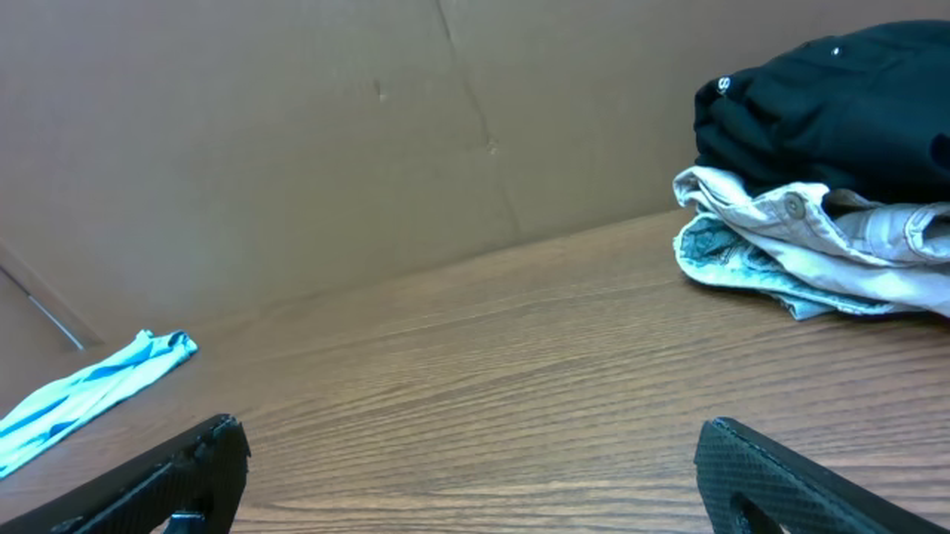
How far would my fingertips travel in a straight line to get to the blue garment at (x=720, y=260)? 38.9 cm.
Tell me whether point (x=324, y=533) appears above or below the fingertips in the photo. Below.
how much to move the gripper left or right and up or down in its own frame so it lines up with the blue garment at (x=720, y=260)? Right by 21.4 cm and down by 9.7 cm.
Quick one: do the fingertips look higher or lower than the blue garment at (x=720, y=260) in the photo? Lower.
